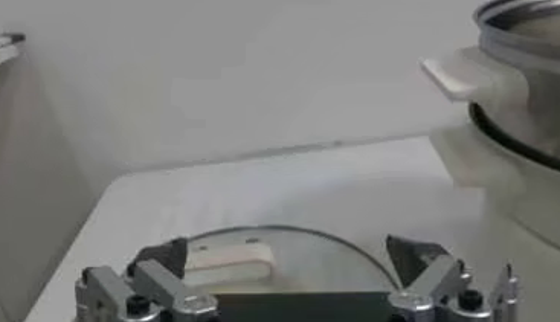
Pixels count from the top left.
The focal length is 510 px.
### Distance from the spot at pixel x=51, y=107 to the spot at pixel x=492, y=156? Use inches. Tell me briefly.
About 23.8 in apart.

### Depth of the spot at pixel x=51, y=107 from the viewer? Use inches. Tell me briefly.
Depth: 28.0 in.

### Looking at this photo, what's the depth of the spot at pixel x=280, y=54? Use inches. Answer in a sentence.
The depth is 26.9 in.

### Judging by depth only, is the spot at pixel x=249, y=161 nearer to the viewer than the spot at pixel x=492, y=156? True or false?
False.

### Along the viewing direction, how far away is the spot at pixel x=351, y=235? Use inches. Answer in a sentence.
It's 20.7 in away.

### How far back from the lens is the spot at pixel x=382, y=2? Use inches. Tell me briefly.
25.9 in.

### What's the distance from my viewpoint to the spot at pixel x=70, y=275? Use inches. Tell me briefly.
About 20.9 in.

